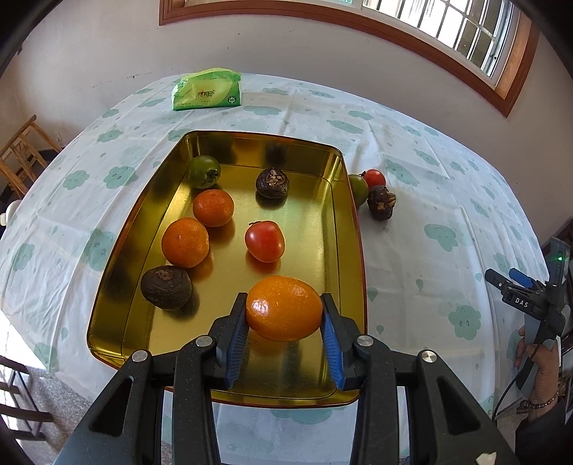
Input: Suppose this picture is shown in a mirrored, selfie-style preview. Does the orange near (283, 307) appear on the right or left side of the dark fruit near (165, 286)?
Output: Left.
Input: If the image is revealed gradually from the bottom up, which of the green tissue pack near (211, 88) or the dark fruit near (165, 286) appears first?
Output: The dark fruit.
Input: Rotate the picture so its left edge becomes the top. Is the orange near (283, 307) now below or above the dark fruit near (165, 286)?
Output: Below.
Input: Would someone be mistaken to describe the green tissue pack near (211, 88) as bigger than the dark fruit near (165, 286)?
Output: No.
